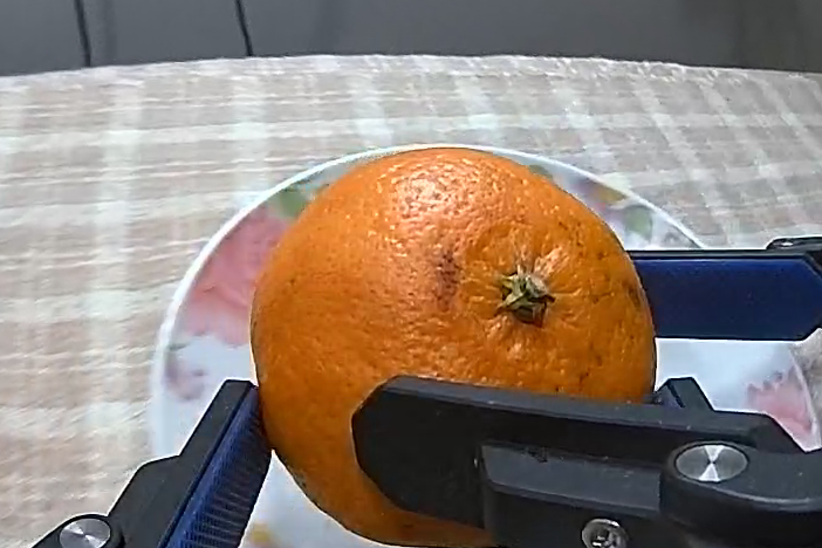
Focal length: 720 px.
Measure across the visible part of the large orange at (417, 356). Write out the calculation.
True size: about 6.4 cm
Edges: (293, 475), (580, 202)
Apparent size = sqrt((580 - 293)^2 + (475 - 202)^2) = 396 px
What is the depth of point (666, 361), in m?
0.215
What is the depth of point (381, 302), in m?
0.100
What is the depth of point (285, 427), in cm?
10.4
